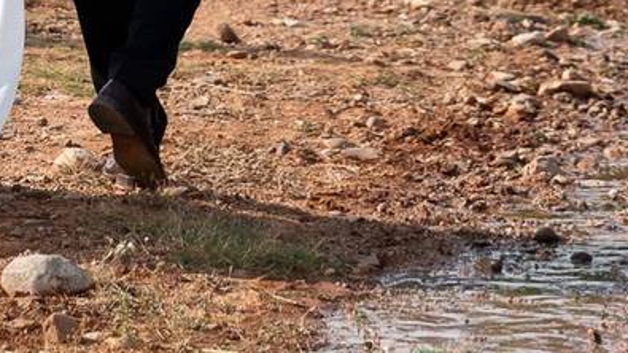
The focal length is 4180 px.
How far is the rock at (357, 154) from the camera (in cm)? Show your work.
Endpoints: (338, 153), (381, 153)
True size ~ 10.8 cm
Size in the image = 381 - 338 = 43 px
Depth = focal length * true size / size in the image = 4180 * 10.8 / 43 = 1049.9 cm
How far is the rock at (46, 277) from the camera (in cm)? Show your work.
Endpoints: (0, 279), (93, 278)
True size ~ 18.8 cm
Size in the image = sqrt((93 - 0)**2 + (279 - 278)**2) = 93 px
Depth = focal length * true size / size in the image = 4180 * 18.8 / 93 = 845.0 cm
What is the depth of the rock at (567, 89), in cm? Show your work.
Endpoints: (539, 87), (596, 92)
True size ~ 16.0 cm
Size in the image = sqrt((596 - 539)**2 + (92 - 87)**2) = 57 px
Depth = focal length * true size / size in the image = 4180 * 16.0 / 57 = 1173.3 cm
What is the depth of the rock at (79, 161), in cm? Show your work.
Endpoints: (51, 164), (101, 164)
True size ~ 12.2 cm
Size in the image = 101 - 51 = 50 px
Depth = focal length * true size / size in the image = 4180 * 12.2 / 50 = 1019.9 cm
